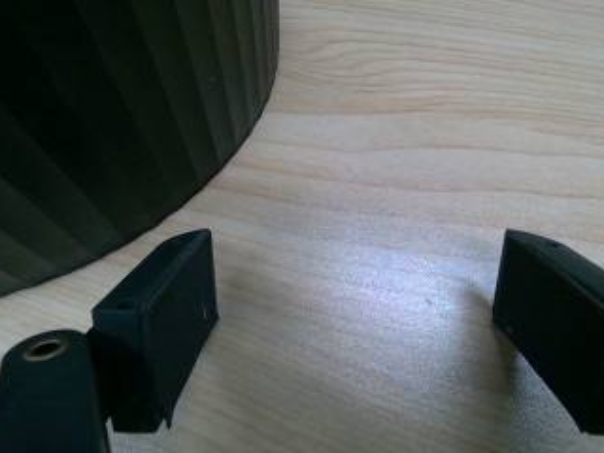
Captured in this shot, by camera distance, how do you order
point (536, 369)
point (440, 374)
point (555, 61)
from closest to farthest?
point (536, 369) < point (440, 374) < point (555, 61)

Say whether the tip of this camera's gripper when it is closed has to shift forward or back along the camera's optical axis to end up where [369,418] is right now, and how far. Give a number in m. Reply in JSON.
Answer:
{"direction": "back", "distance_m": 0.021}

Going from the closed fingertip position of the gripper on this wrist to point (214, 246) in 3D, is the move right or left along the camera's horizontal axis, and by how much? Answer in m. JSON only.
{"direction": "left", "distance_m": 0.038}

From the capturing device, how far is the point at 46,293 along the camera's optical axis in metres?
0.110

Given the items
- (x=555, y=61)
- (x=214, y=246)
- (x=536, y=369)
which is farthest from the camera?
(x=555, y=61)

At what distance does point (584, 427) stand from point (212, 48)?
0.104 m

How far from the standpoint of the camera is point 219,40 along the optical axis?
9.7cm

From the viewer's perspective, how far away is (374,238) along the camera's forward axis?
113 mm

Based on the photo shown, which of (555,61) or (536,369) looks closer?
(536,369)

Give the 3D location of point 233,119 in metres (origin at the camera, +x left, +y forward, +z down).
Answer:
(0.020, 0.119, -0.031)

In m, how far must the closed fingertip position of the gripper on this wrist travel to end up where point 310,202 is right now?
0.019

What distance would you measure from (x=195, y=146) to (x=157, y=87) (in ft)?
0.076

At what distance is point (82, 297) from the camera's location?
0.109 m

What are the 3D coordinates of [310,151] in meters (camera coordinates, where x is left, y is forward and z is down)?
(-0.003, 0.130, -0.024)

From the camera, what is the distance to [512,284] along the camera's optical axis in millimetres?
81

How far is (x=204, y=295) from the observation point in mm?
84

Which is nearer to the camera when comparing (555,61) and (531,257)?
(531,257)

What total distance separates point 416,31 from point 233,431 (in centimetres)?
15.1

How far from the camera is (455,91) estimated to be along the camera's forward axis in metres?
0.141

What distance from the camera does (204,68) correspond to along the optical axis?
0.097m

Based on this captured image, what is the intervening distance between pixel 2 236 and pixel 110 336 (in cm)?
4.7

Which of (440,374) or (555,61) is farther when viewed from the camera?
(555,61)

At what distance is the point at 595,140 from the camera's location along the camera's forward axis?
127 millimetres

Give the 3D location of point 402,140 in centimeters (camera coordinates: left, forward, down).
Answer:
(-3.3, 13.0, -2.8)

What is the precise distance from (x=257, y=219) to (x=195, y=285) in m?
0.041

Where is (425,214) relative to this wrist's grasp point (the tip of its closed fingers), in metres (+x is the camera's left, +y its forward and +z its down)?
(-0.022, 0.005, -0.010)
